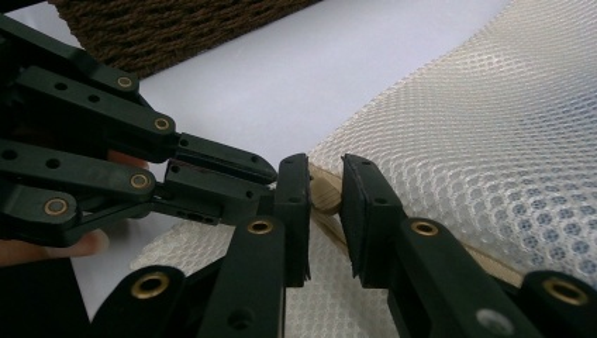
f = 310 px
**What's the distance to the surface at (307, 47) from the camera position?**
9.8in

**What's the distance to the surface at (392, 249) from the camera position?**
3.0in

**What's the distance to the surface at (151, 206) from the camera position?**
4.9in

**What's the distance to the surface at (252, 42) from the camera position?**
10.2in

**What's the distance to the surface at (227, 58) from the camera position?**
9.8in

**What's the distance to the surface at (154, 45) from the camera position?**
9.1in

